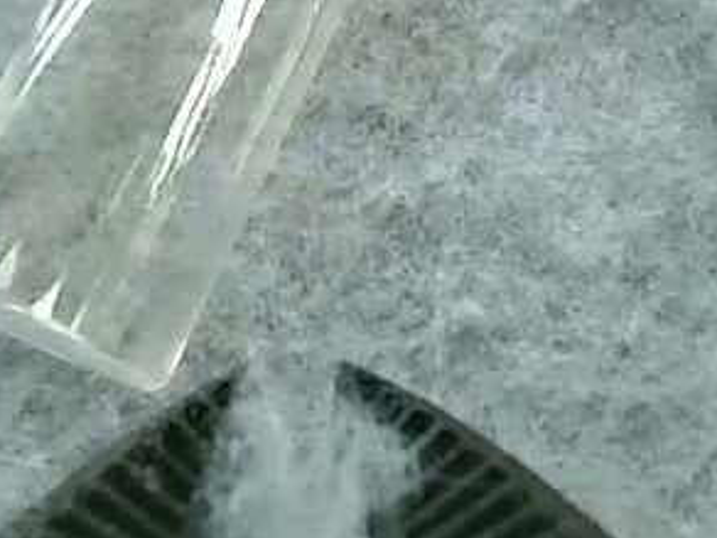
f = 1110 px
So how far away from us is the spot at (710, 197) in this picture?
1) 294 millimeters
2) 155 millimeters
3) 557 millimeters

2)

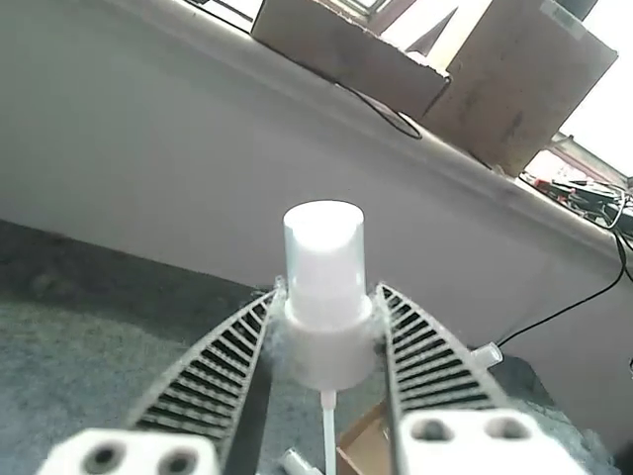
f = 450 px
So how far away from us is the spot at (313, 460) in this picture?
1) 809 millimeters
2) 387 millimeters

2)

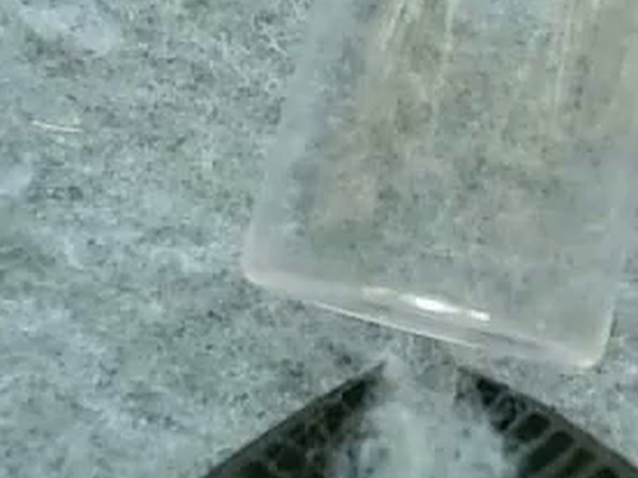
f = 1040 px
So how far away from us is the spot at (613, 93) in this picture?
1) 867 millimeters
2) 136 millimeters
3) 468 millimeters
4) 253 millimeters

2)

